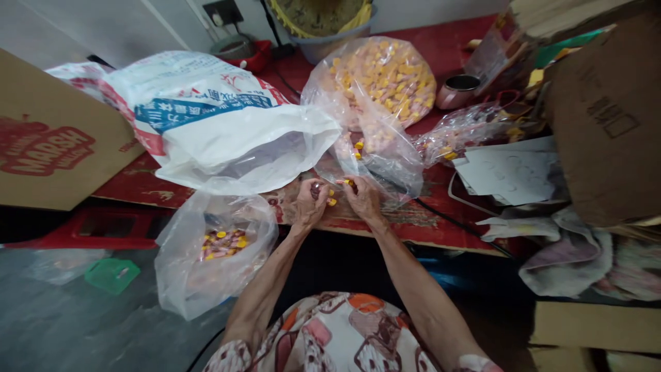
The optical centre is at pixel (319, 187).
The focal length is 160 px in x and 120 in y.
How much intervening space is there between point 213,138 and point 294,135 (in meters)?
0.233

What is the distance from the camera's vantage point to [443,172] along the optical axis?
15.40 inches

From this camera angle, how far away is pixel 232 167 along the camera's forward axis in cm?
49.6

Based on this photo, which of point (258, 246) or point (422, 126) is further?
point (422, 126)

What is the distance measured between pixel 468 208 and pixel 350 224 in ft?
0.847

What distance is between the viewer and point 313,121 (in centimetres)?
40.7

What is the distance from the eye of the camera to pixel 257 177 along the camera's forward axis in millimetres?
478

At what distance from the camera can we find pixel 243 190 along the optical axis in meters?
0.407

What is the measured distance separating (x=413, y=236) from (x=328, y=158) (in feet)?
1.087

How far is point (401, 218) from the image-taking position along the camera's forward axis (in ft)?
1.203

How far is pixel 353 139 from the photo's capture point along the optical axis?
0.503m

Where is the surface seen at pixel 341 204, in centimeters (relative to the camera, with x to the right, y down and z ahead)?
(5.6, 5.7, 41.0)

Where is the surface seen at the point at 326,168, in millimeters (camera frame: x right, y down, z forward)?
(22, -73, 462)

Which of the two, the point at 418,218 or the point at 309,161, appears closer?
the point at 418,218

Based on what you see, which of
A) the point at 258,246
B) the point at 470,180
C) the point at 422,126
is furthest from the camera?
the point at 422,126

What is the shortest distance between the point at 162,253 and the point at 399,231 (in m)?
0.545

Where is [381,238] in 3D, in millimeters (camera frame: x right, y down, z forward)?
(126, 137, 323)

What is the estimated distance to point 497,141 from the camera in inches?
15.28

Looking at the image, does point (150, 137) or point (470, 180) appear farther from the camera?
point (150, 137)

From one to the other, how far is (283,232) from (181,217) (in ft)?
0.773

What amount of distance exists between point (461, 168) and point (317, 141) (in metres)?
0.334

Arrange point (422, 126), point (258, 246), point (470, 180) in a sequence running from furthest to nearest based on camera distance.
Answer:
point (422, 126) > point (258, 246) > point (470, 180)

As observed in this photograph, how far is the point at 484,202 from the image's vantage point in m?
0.345
